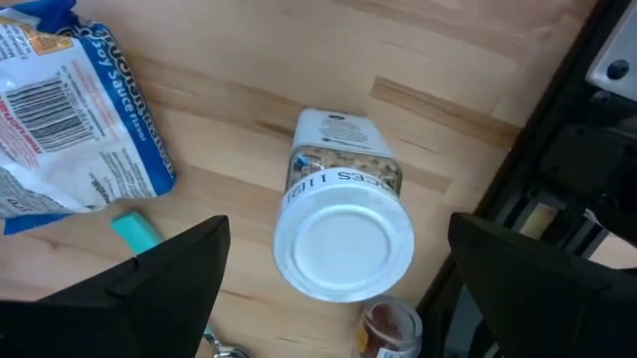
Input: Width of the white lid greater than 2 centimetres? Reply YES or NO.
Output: YES
